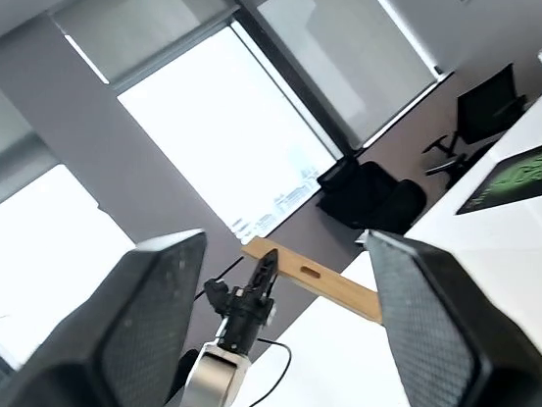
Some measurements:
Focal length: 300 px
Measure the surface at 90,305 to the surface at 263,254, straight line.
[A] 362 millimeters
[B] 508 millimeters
A

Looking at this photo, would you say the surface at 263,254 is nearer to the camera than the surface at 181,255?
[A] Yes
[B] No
B

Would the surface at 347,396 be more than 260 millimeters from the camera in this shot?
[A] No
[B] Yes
B

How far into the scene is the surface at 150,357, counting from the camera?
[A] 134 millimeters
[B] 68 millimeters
B

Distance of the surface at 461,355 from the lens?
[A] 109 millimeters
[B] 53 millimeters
B

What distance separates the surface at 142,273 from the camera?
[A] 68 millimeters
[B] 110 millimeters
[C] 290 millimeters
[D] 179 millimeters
A

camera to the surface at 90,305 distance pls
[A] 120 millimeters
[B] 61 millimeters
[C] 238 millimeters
B

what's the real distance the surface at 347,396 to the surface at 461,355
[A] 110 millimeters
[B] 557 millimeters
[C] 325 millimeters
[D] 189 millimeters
B

